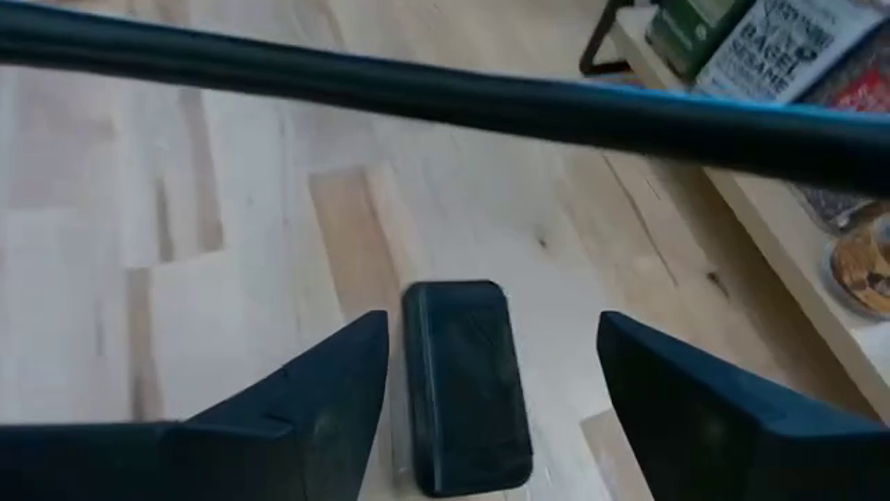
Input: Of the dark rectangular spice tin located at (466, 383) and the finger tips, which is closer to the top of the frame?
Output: The finger tips.
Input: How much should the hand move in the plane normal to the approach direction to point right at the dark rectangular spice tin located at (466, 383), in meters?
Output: 0.007 m left, then 0.020 m down.
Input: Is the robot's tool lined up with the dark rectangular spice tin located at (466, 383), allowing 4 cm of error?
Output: Yes.
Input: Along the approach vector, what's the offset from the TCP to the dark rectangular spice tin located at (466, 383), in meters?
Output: About 0.006 m.
